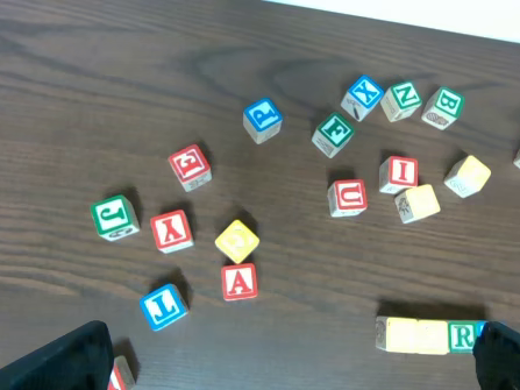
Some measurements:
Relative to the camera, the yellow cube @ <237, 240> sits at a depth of 13.6 inches.
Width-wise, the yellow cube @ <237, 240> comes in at 1.2 inches.
